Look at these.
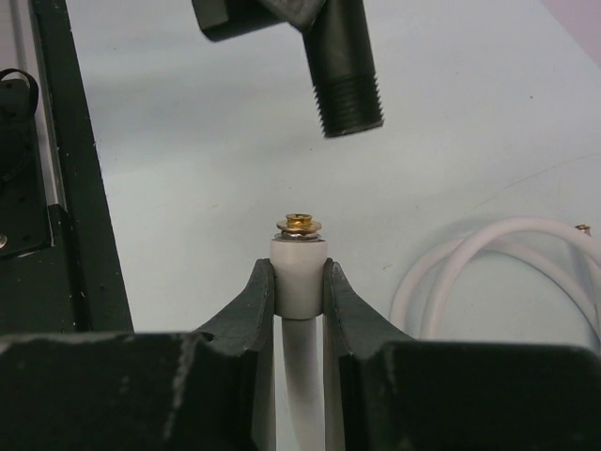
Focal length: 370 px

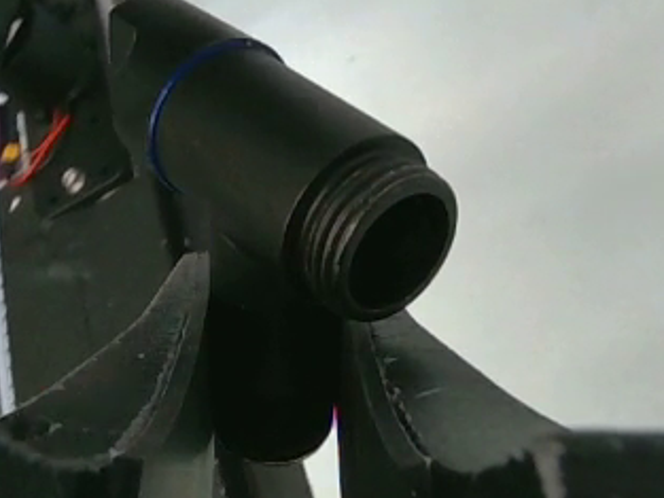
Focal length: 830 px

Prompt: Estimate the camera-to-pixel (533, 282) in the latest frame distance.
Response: 37.2 centimeters

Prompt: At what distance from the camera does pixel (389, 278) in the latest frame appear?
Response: 10.3 centimeters

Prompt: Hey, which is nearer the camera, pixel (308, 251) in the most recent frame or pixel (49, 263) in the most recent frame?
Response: pixel (308, 251) in the most recent frame

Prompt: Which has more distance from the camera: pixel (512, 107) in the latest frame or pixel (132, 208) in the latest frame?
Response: pixel (132, 208) in the latest frame

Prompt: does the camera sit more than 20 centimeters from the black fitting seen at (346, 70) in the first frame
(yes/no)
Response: no

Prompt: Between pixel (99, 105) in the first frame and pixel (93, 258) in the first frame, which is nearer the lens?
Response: pixel (93, 258) in the first frame

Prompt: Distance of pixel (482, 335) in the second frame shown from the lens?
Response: 37.5 centimeters

